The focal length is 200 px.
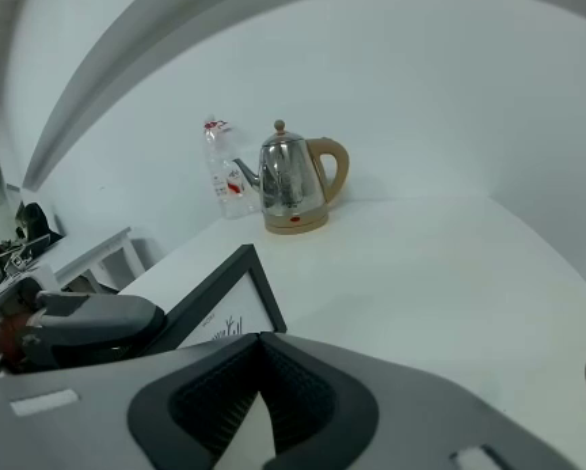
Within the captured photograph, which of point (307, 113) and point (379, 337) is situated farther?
point (307, 113)

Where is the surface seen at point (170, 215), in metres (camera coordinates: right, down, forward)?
(-0.533, -0.087, 0.793)

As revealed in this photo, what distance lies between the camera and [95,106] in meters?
0.631

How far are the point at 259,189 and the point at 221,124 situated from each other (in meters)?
0.263

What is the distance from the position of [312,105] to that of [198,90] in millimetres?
366

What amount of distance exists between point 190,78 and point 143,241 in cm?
86.5

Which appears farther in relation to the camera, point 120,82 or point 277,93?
point 120,82

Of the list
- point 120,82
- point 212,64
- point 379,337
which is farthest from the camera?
point 120,82

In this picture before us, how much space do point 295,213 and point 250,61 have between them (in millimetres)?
447

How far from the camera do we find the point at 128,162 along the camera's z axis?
2.389 ft

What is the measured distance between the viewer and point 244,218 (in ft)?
1.950

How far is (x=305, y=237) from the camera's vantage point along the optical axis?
16.63 inches

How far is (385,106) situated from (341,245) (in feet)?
1.185

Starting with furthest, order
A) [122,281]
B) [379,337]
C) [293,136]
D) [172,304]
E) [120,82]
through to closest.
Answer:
[122,281] > [120,82] > [293,136] > [172,304] > [379,337]

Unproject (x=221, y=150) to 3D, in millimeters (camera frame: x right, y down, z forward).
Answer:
(-203, -250, 547)

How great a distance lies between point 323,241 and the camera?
395 millimetres

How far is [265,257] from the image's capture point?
0.377 metres

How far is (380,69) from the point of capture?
39.8 centimetres

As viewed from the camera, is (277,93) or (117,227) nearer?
(277,93)

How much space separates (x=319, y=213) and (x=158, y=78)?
2.410ft

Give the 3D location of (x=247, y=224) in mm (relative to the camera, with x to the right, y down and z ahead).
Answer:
(-122, -28, 541)

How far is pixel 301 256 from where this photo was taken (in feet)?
1.185

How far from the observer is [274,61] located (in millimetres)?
443
